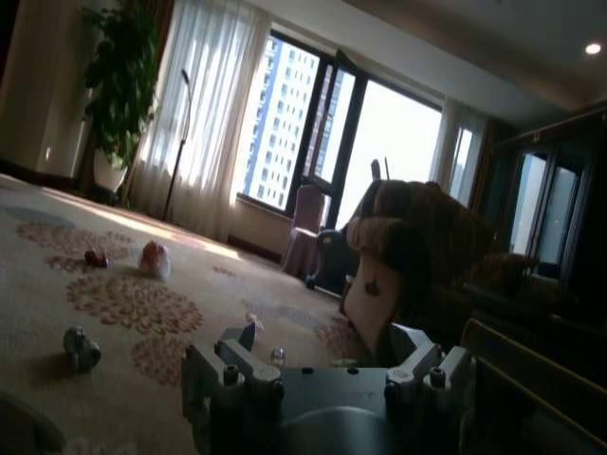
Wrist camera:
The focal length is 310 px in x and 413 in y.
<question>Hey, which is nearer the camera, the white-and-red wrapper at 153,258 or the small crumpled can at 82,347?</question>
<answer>small crumpled can</answer>
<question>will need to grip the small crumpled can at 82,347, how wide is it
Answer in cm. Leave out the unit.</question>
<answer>7.6</answer>
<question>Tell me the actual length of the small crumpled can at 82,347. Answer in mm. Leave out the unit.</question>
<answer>123</answer>
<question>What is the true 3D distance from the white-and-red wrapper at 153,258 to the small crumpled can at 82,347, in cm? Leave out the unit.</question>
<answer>93.2</answer>
